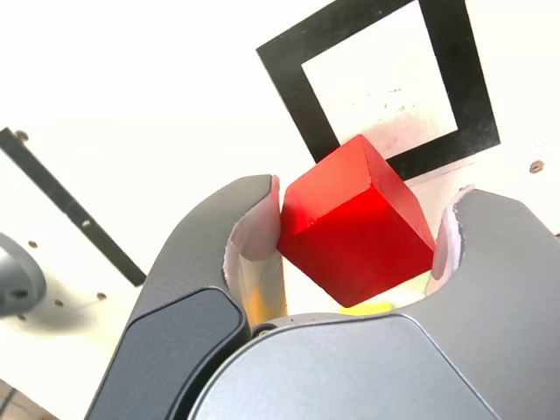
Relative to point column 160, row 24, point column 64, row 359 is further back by 0.192 m.
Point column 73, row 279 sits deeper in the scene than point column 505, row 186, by 0.098 m.
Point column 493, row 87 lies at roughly 0.174 m from the camera.
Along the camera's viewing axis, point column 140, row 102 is 0.204 m out.
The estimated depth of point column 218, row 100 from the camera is 0.197 m.
